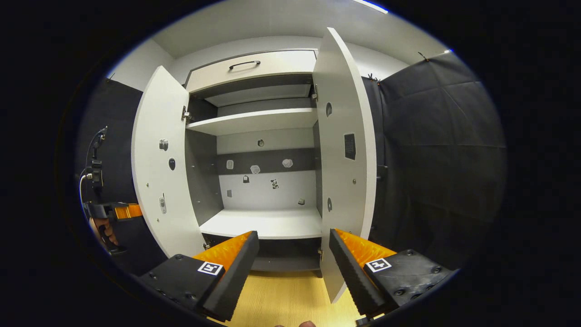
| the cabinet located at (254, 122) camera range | 50cm |
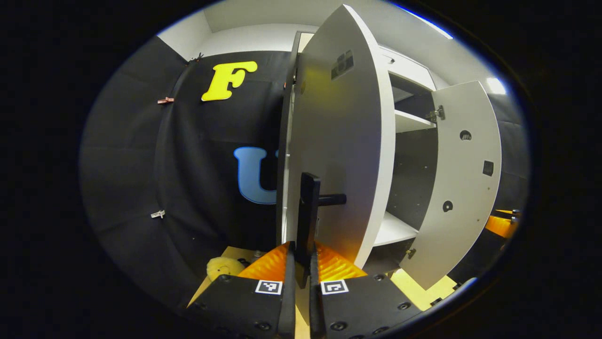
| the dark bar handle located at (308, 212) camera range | 11cm |
